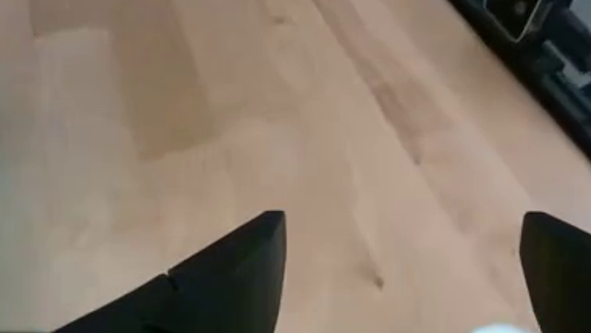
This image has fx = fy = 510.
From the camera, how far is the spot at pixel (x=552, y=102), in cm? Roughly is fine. 30 centimeters
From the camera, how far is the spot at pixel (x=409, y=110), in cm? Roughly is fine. 31 centimeters
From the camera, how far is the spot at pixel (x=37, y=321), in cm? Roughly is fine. 24 centimeters
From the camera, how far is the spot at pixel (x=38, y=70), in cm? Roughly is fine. 33 centimeters
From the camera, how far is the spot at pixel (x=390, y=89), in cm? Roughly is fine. 32 centimeters
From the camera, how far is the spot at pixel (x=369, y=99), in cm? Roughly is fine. 31 centimeters
